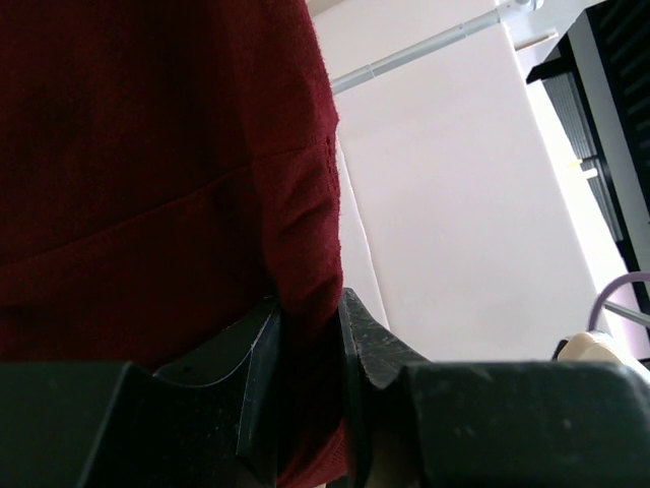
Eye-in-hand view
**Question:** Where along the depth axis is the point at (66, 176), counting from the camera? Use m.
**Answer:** Around 0.141 m.

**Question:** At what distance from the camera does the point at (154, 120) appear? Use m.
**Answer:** Around 0.139 m.

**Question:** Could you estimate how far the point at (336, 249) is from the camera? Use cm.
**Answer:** Around 11.9 cm.

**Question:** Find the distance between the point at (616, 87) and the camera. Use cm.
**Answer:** Around 321.6 cm.

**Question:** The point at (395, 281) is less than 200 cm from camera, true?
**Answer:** Yes.

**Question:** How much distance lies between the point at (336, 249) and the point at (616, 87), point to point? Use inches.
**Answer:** Around 162.0 in.

